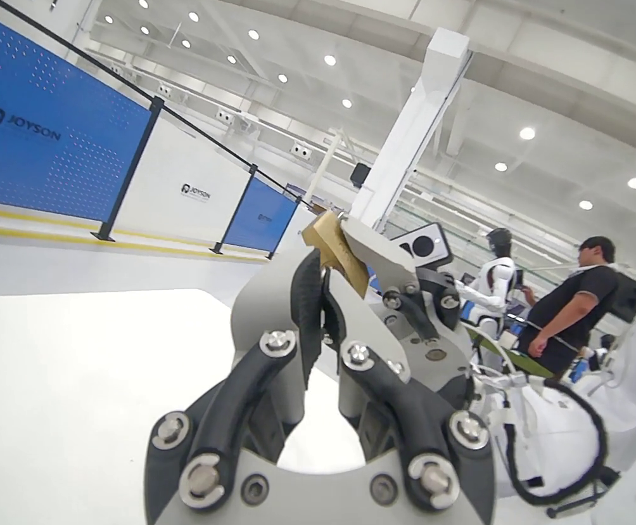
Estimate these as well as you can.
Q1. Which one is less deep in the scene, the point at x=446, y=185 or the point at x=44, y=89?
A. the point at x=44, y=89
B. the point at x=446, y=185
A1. A. the point at x=44, y=89

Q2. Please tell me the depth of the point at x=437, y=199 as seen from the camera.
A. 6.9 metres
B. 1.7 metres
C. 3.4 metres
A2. A. 6.9 metres

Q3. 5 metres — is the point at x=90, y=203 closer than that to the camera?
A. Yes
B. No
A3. A. Yes

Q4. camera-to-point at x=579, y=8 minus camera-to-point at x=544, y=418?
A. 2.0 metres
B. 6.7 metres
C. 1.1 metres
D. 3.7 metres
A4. D. 3.7 metres

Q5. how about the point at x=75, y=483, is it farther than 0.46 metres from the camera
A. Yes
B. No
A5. B. No

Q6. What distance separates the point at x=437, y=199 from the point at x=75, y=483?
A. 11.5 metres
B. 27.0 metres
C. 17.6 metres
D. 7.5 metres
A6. D. 7.5 metres

